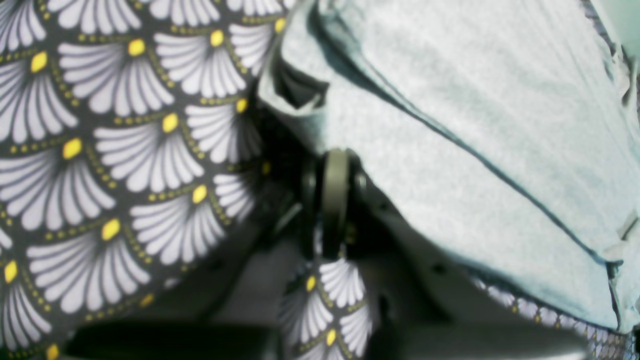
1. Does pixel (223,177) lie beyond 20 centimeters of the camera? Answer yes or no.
no
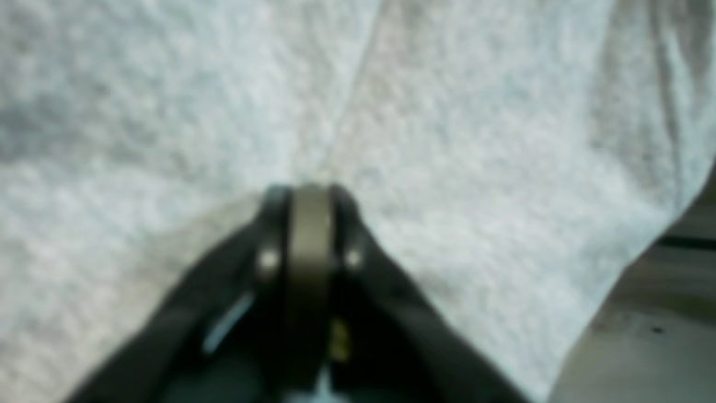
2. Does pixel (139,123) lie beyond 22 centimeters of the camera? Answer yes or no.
no
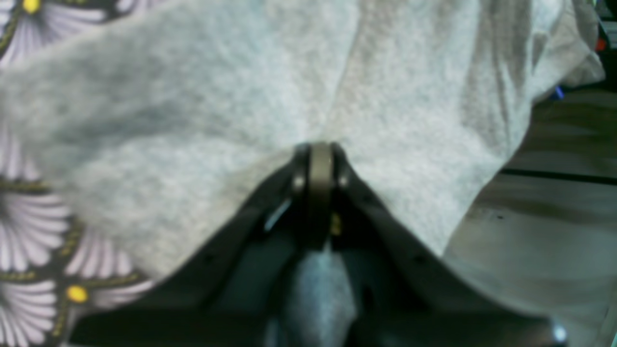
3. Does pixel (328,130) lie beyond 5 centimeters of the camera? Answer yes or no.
yes
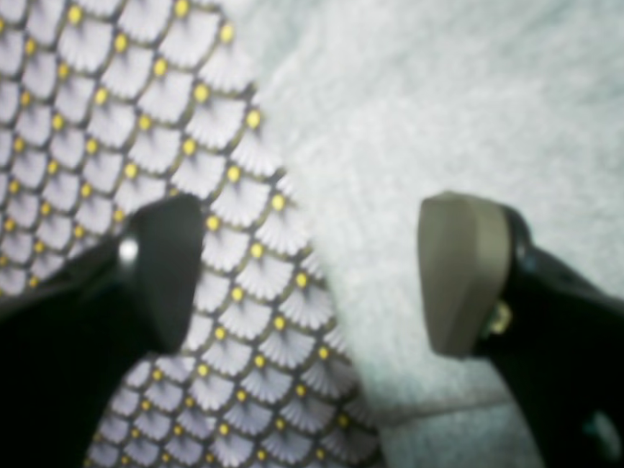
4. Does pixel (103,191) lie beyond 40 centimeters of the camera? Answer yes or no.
no
